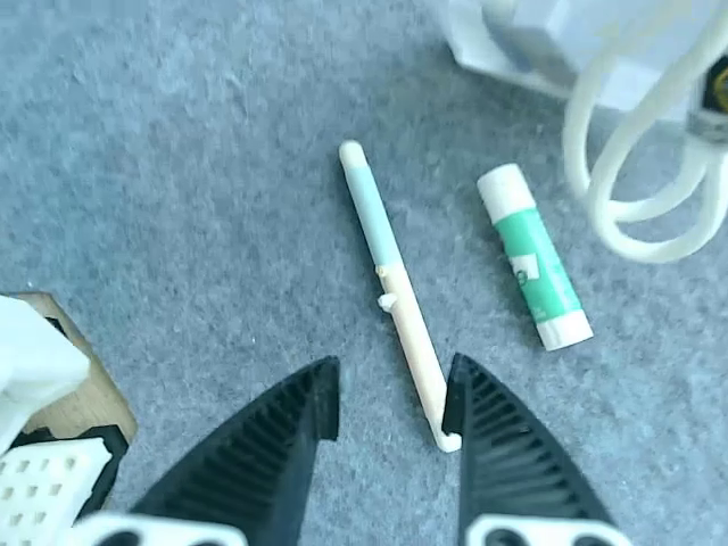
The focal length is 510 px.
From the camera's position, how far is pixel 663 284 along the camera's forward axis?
232mm

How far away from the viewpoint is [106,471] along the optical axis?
20.3 centimetres

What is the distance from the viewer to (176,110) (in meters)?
0.25

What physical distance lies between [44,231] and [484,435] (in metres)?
0.22

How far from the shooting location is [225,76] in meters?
0.25

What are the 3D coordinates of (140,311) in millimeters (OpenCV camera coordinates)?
(-103, 16, 224)

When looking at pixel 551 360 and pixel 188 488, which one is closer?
pixel 188 488

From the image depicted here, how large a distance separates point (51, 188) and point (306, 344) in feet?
0.46

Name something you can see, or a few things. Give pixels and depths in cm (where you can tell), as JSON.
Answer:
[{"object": "pouch", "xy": [535, 47]}, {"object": "wooden base board", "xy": [100, 400], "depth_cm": 21.9}]

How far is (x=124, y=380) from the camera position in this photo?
8.56 inches

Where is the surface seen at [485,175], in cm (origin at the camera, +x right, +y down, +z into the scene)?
(4.8, -4.3, 22.7)

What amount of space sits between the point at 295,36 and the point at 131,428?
19.8 centimetres

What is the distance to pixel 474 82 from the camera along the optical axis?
10.00 inches

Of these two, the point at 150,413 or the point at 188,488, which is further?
the point at 150,413

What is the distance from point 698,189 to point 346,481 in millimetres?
209

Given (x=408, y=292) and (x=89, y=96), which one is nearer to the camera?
(x=408, y=292)

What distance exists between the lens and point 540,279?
213mm

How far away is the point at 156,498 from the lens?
0.261 ft
